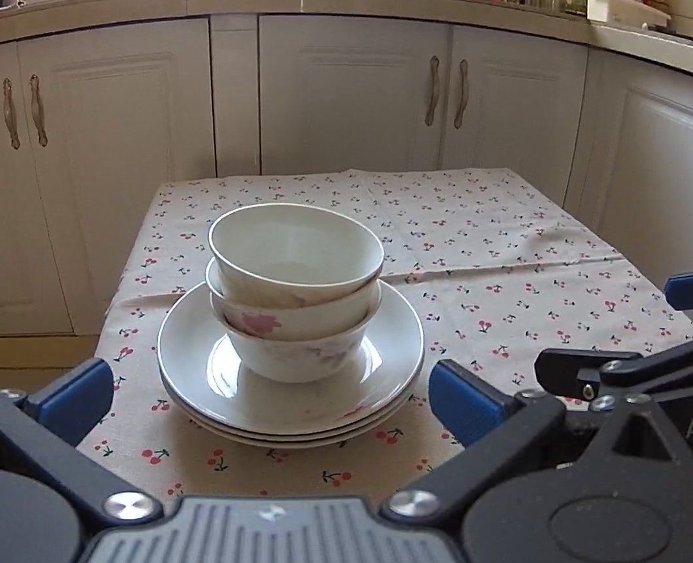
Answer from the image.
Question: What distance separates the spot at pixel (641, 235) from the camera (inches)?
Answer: 35.5 inches from the camera.

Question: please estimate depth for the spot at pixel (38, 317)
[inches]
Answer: Maybe 37.8 inches.

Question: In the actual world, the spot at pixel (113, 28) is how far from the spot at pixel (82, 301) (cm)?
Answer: I'd say 59.7 centimeters.

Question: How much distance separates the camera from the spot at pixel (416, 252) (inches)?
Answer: That's 20.6 inches.

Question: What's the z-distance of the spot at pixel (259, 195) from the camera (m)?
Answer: Approximately 0.628 meters.

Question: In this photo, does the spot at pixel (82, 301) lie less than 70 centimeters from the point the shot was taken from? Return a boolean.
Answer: false

